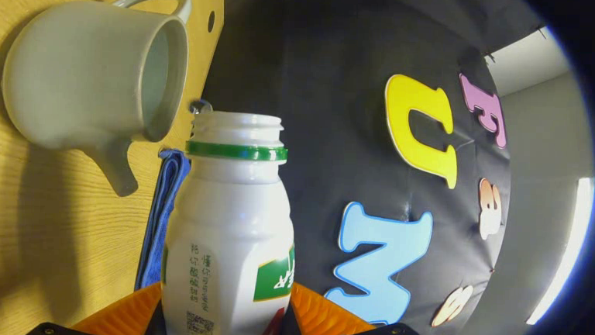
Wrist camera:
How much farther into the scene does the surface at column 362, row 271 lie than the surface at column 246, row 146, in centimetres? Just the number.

40.3

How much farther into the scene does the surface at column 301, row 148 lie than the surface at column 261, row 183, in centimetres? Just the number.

41.4

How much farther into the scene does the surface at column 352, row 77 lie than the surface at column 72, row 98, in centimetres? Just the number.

52.1

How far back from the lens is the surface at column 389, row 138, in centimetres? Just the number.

55.3

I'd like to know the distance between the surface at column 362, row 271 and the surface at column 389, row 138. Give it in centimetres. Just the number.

33.6

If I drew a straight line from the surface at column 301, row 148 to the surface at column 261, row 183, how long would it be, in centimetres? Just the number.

41.7

